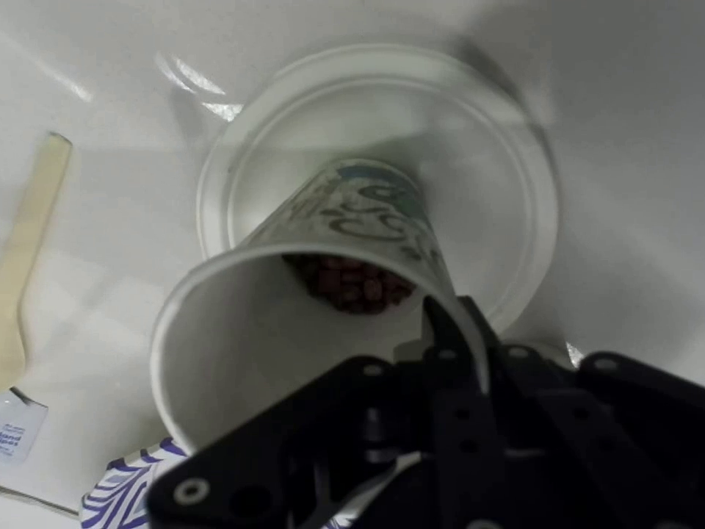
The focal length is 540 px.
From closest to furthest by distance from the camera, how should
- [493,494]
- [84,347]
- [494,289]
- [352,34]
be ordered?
1. [493,494]
2. [352,34]
3. [494,289]
4. [84,347]

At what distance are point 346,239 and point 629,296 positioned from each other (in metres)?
0.17

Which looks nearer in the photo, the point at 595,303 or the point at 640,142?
the point at 640,142

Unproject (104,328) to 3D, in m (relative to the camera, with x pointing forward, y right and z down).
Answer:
(0.269, -0.123, 0.032)

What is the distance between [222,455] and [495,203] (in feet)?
0.55

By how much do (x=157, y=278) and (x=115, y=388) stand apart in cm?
7.5

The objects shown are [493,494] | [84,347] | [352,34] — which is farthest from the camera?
[84,347]

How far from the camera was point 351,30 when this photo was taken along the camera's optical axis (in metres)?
0.20

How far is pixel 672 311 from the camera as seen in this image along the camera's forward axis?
9.88 inches

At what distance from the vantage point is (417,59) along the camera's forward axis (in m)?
0.20

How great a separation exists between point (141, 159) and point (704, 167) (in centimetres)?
23.2

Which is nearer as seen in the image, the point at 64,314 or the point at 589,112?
the point at 589,112

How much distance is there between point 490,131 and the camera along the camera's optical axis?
214 millimetres

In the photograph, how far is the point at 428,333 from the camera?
0.15 metres

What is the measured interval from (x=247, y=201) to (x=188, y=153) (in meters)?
0.03

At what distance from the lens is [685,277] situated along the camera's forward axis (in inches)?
9.55

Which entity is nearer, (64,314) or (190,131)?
(190,131)

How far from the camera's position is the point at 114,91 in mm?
215

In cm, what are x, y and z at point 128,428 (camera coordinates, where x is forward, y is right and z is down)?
(30.0, -12.5, 9.1)

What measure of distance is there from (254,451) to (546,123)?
176 mm

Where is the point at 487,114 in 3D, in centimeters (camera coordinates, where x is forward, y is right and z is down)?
(21.1, 5.3, -5.9)

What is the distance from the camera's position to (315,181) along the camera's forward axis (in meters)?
0.20

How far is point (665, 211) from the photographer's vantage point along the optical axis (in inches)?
9.00
